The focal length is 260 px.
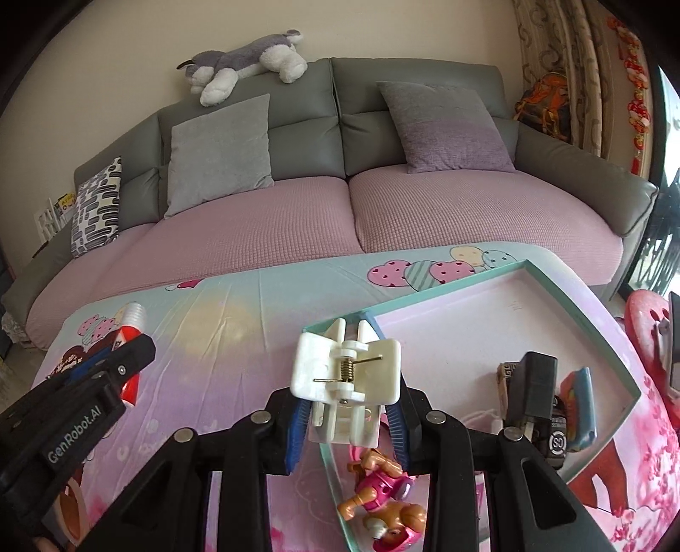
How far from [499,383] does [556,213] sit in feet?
1.788

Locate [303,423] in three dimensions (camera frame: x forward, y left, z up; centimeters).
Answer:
(8.7, 1.5, -4.5)

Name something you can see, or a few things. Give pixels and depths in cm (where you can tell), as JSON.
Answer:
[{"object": "black charger block", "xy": [531, 387], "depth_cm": 14.0}, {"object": "teal-rimmed tray", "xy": [579, 317]}, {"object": "white spring clip", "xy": [347, 374], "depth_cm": 8.6}, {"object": "blue-edged card", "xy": [580, 407]}]

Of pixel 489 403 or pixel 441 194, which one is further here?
pixel 441 194

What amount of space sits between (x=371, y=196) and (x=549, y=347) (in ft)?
1.731

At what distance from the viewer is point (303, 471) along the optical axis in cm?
17.6

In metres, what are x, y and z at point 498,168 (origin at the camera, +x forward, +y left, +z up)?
(0.678, -0.511, 0.436)

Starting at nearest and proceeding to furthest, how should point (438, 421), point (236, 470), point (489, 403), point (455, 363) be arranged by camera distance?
point (236, 470), point (438, 421), point (489, 403), point (455, 363)

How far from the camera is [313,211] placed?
0.558 meters

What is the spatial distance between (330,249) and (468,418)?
0.352m

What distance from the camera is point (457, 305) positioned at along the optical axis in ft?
0.909

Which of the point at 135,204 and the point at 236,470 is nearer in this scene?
the point at 236,470

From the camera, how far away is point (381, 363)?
8.4cm

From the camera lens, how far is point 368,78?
28.17 inches

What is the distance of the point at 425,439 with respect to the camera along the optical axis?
2.81 inches

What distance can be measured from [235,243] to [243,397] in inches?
13.75

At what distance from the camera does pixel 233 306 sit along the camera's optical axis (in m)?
0.331

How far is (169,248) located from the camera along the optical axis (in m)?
0.528
